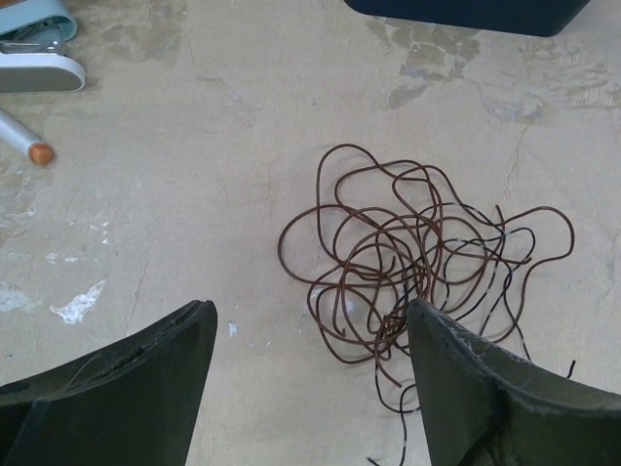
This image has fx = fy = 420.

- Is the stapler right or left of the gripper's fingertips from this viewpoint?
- left
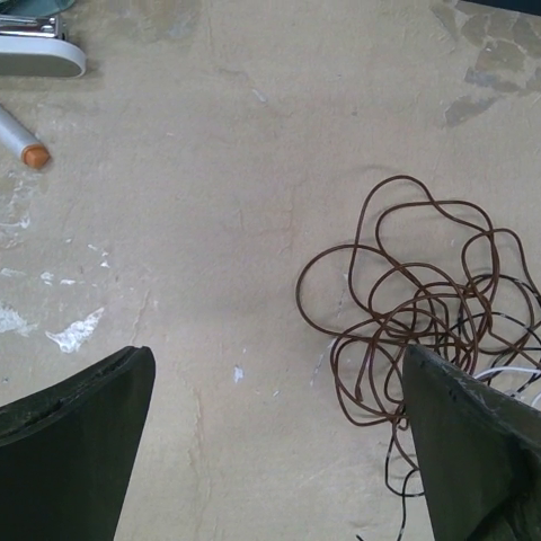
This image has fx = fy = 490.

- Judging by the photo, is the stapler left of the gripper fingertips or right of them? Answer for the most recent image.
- left
